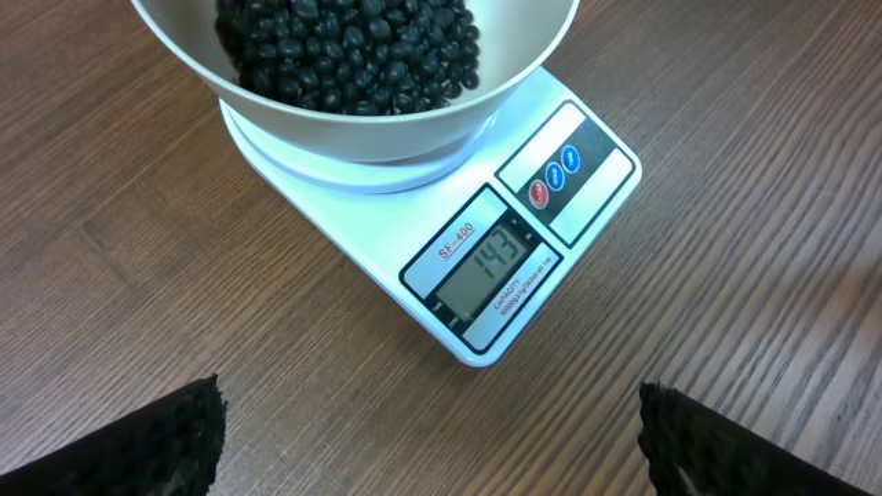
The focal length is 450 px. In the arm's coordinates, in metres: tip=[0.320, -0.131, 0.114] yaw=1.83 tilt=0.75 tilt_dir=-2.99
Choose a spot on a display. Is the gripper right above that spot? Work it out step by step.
Display: pixel (498, 255)
Going straight down, the gripper lands at: (414, 392)
Offset right in the picture ~ 0.039 m
Offset up in the picture ~ 0.065 m
Picture right, in the arm's axes = (cos(yaw), sin(yaw)) = (cos(1.83), sin(1.83)) = (-0.256, 0.967)
Picture up, in the arm's axes = (-sin(yaw), cos(yaw)) = (-0.967, -0.256)
Move = offset right * picture right + offset up * picture up = 0.039 * (-0.256, 0.967) + 0.065 * (-0.967, -0.256) = (-0.073, 0.021) m
New position = tip + move = (0.320, -0.131) + (-0.073, 0.021) = (0.247, -0.110) m
Distance to move = sqrt((-0.073)**2 + 0.021**2) = 0.076 m
Lined up (within 0.02 m)? 0.076 >= 0.02, so no
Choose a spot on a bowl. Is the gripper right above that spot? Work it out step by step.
Bowl: pixel (521, 25)
Going straight down, the gripper lands at: (414, 392)
Offset right in the picture ~ 0.043 m
Offset up in the picture ~ 0.162 m
Picture right, in the arm's axes = (cos(yaw), sin(yaw)) = (cos(1.83), sin(1.83)) = (-0.256, 0.967)
Picture up, in the arm's axes = (-sin(yaw), cos(yaw)) = (-0.967, -0.256)
Move = offset right * picture right + offset up * picture up = 0.043 * (-0.256, 0.967) + 0.162 * (-0.967, -0.256) = (-0.168, 0.000) m
New position = tip + move = (0.320, -0.131) + (-0.168, 0.000) = (0.152, -0.131) m
Distance to move = sqrt((-0.168)**2 + 0.000**2) = 0.168 m
Lined up (within 0.02 m)? 0.168 >= 0.02, so no
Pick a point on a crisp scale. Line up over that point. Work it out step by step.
Crisp scale: pixel (470, 222)
Going straight down, the gripper lands at: (414, 392)
Offset right in the picture ~ 0.025 m
Offset up in the picture ~ 0.081 m
Picture right, in the arm's axes = (cos(yaw), sin(yaw)) = (cos(1.83), sin(1.83)) = (-0.256, 0.967)
Picture up, in the arm's axes = (-sin(yaw), cos(yaw)) = (-0.967, -0.256)
Move = offset right * picture right + offset up * picture up = 0.025 * (-0.256, 0.967) + 0.081 * (-0.967, -0.256) = (-0.085, 0.003) m
New position = tip + move = (0.320, -0.131) + (-0.085, 0.003) = (0.235, -0.128) m
Distance to move = sqrt((-0.085)**2 + 0.003**2) = 0.085 m
Lined up to begin with (within 0.02 m)? 0.085 >= 0.02, so no
